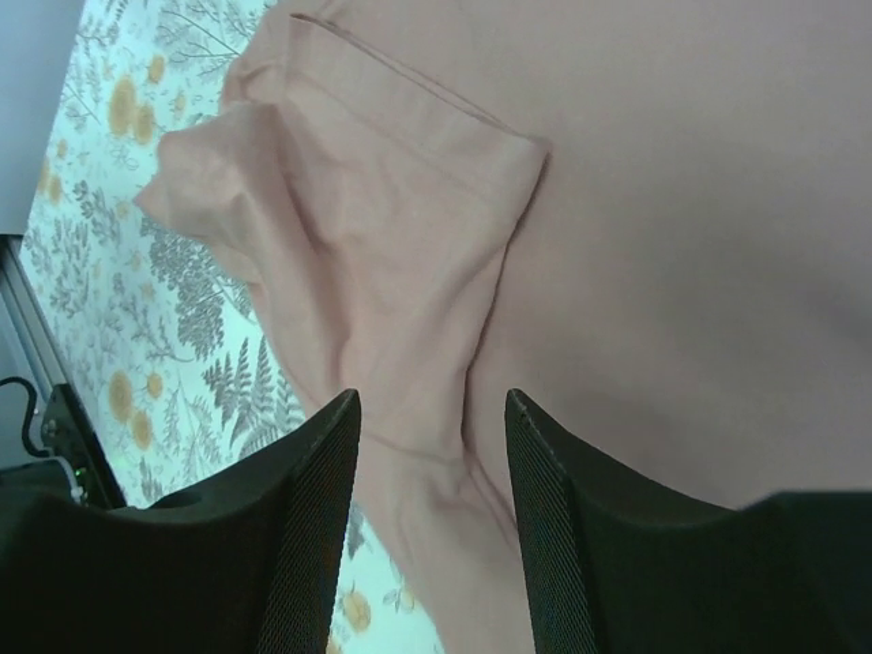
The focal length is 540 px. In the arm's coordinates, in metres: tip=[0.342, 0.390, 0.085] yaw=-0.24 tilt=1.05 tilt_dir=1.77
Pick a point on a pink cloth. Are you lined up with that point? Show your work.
Pink cloth: at (683, 305)
Spot straight below the gripper: (536, 389)
Gap right in the picture ≈ 0.053 m
Gap up in the picture ≈ 0.028 m
Picture right, in the arm's axes = (cos(yaw), sin(yaw)) = (cos(-0.24), sin(-0.24)) = (0.971, -0.238)
Picture up, in the arm's axes = (-sin(yaw), cos(yaw)) = (0.238, 0.971)
Move = gap right × picture right + gap up × picture up = 0.053 × (0.971, -0.238) + 0.028 × (0.238, 0.971) = (0.058, 0.015) m
Target = tip + move = (0.342, 0.390) + (0.058, 0.015) = (0.400, 0.405) m
Distance to move = √(0.058² + 0.015²) = 0.060 m
Lined up (within 0.02 m)? 0.060 ≥ 0.02, so no
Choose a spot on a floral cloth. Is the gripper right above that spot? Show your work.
Floral cloth: at (183, 388)
Spot straight below the gripper: (536, 389)
Gap right in the picture ≈ -0.254 m
Gap up in the picture ≈ -0.012 m
Picture right, in the arm's axes = (cos(yaw), sin(yaw)) = (cos(-0.24), sin(-0.24)) = (0.971, -0.238)
Picture up, in the arm's axes = (-sin(yaw), cos(yaw)) = (0.238, 0.971)
Move = gap right × picture right + gap up × picture up = -0.254 × (0.971, -0.238) + (-0.012) × (0.238, 0.971) = (-0.249, 0.049) m
Target = tip + move = (0.342, 0.390) + (-0.249, 0.049) = (0.093, 0.439) m
Distance to move = √((-0.249)² + 0.049²) = 0.254 m
Lined up (within 0.02 m)? 0.254 ≥ 0.02, so no
